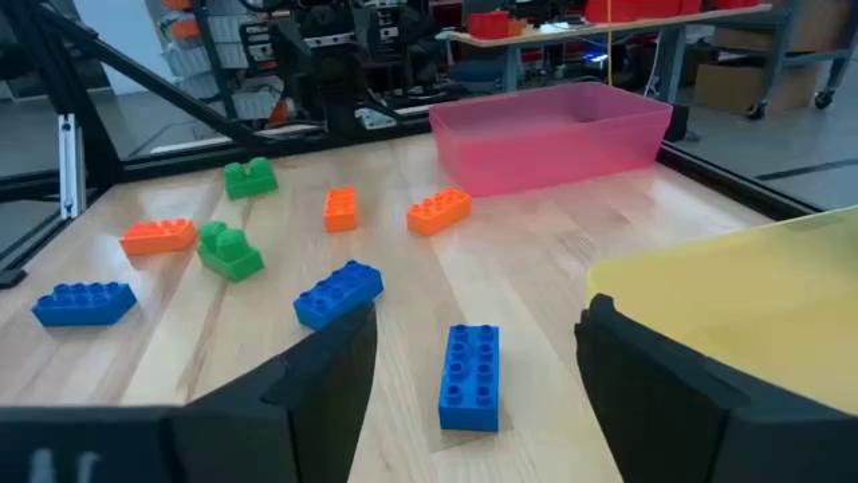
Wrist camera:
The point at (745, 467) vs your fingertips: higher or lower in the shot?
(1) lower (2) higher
1
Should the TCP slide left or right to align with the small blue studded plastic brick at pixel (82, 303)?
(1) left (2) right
1
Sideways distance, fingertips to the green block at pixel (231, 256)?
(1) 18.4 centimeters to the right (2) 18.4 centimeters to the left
2
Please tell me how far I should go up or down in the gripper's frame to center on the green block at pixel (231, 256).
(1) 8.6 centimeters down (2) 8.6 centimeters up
1
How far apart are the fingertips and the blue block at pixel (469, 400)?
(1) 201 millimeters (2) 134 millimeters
2
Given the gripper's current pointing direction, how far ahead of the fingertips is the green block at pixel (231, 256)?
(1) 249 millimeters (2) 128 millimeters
1
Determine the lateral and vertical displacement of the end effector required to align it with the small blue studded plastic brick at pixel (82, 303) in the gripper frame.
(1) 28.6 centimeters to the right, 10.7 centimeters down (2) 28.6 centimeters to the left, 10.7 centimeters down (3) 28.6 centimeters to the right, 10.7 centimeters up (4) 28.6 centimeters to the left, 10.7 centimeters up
2
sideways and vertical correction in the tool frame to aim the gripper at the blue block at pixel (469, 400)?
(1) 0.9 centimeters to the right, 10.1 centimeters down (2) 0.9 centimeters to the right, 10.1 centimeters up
1
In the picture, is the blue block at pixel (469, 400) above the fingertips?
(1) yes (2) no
2
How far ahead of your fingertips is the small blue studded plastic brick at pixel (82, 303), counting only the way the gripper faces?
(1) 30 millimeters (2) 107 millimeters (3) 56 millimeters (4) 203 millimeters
4
